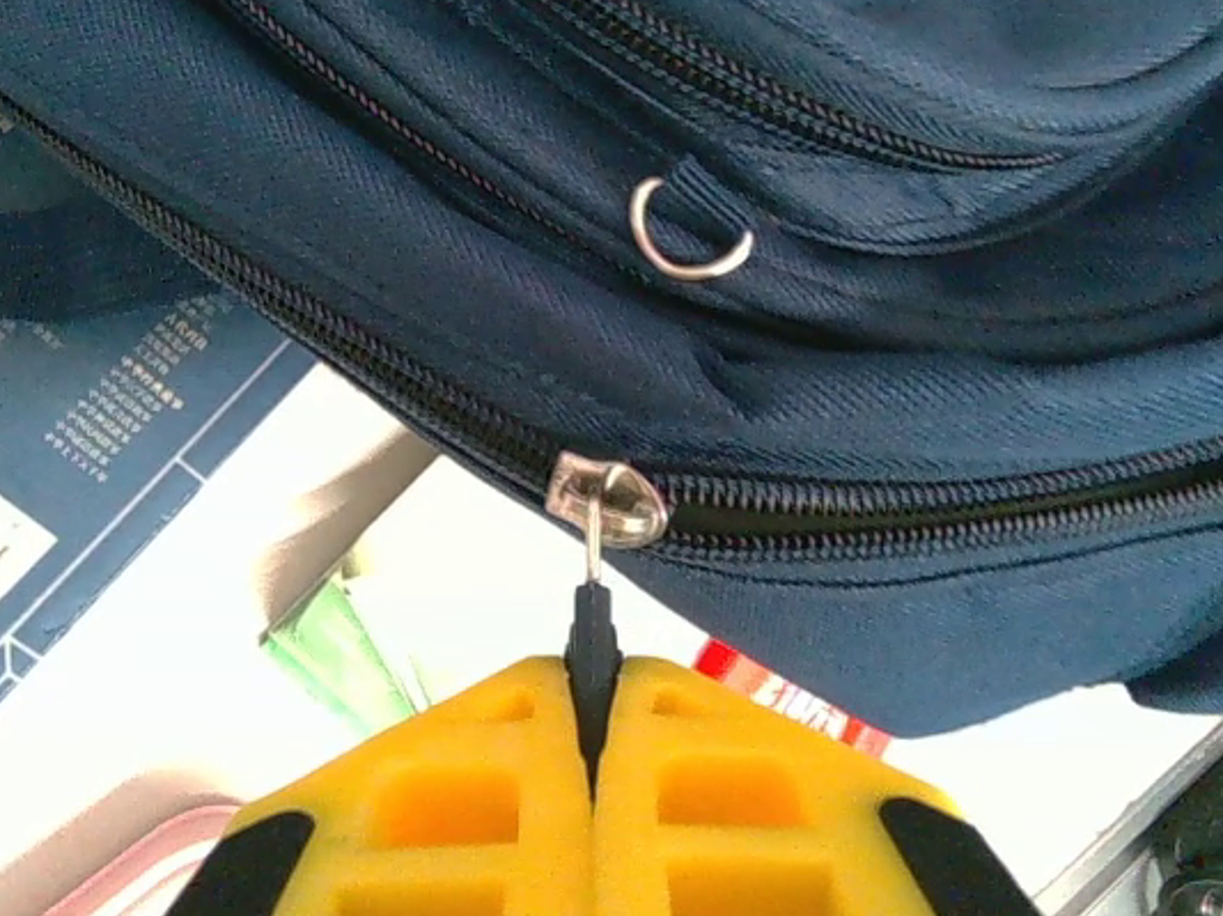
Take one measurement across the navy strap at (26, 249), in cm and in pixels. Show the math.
Actual size: about 2.3 cm
Opposite edges: (19, 318), (31, 211)
Size in pixels = sqrt((31 - 19)^2 + (318 - 211)^2) = 108 px
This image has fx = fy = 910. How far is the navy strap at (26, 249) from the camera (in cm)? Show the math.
Distance = focal length * actual size / size in pixels = 910 * 2.3 / 108 = 19.4 cm
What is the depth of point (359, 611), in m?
0.22
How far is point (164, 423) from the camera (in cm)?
20.7
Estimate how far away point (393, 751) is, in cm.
7.2
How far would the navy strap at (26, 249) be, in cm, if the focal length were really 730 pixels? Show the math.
Distance = focal length * actual size / size in pixels = 730 * 2.3 / 108 = 15.5 cm
